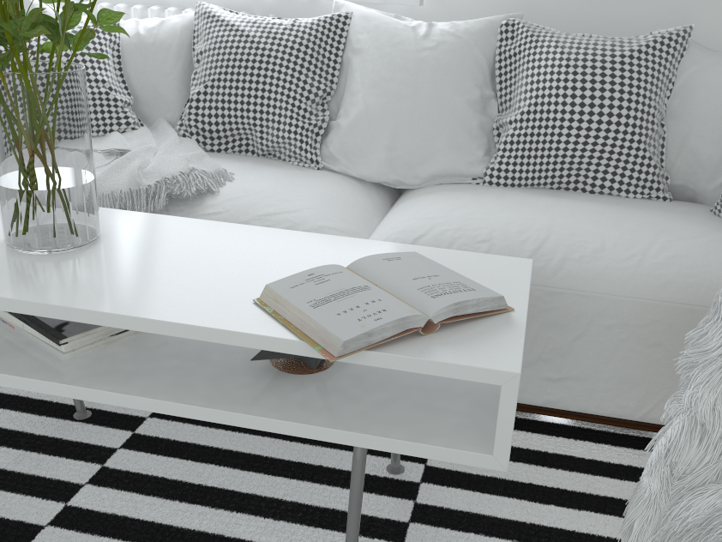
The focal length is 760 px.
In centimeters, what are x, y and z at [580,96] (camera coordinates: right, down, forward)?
(58, -46, 201)

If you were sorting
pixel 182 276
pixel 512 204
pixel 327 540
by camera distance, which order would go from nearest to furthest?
pixel 182 276 < pixel 327 540 < pixel 512 204

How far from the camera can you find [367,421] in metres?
1.14

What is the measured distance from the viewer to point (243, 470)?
1621mm

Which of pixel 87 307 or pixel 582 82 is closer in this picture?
pixel 87 307

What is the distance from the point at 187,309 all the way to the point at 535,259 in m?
0.87

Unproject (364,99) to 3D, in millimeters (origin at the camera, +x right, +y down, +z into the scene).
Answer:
(9, -490, 2175)

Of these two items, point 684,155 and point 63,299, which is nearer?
point 63,299

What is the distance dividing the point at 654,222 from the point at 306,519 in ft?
3.52

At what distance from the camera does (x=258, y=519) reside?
148 cm

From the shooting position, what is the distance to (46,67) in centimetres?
137

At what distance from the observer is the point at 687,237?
1750 millimetres

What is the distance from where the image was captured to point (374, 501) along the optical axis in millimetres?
1538

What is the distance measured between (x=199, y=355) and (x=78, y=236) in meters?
0.30

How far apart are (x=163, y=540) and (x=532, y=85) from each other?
146 cm

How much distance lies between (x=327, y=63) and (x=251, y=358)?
1.25 meters

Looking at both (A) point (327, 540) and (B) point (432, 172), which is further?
(B) point (432, 172)

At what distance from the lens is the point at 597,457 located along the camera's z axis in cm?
170

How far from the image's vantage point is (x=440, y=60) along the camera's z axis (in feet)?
7.03

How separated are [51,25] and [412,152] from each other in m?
1.06

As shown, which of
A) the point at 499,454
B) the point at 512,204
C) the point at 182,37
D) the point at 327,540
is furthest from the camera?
the point at 182,37

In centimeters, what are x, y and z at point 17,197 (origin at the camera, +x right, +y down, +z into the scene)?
(-58, -12, 130)

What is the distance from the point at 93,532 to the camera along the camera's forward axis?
1436 millimetres
